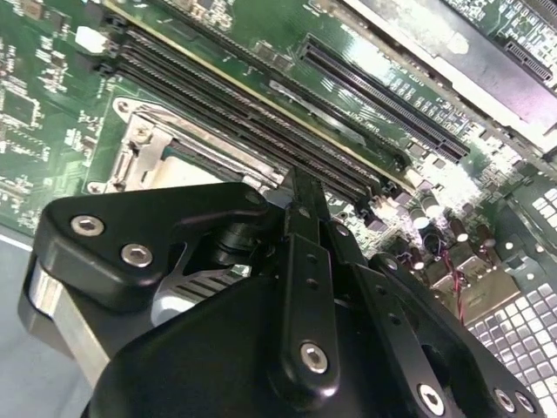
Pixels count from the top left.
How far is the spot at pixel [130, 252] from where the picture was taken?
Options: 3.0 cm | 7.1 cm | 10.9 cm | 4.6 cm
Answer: 7.1 cm
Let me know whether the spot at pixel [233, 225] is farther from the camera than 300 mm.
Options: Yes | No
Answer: No
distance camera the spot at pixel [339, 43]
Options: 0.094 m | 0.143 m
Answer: 0.143 m
